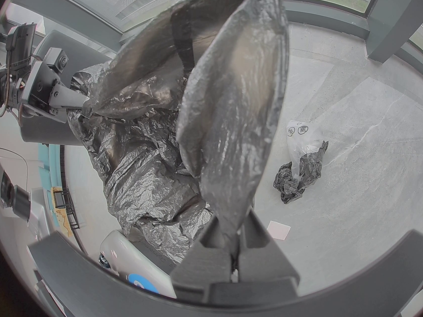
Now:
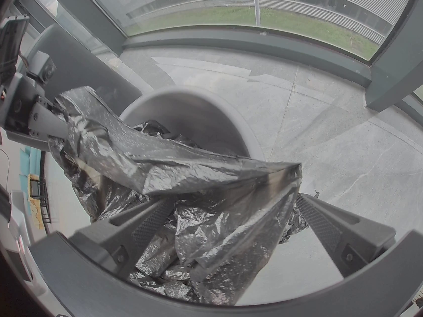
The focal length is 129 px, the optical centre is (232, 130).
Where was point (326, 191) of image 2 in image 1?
[336, 143]
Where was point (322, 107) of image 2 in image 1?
[322, 60]
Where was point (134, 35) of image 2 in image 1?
[128, 30]
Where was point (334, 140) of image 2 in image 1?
[338, 91]
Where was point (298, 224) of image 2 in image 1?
[309, 172]
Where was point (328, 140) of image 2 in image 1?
[332, 91]
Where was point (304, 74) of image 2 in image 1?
[300, 32]
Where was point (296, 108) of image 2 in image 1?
[296, 63]
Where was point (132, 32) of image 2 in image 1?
[126, 28]
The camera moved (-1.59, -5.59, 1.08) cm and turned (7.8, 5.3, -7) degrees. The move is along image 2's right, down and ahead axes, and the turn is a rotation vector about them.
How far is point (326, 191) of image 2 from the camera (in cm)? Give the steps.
Same point in image 1: (336, 143)
Lens distortion: too large to triangulate
Estimated depth ≈ 25.9 cm
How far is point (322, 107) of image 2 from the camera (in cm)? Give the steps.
Same point in image 1: (322, 60)
Lens distortion: too large to triangulate
Estimated depth ≈ 31.5 cm
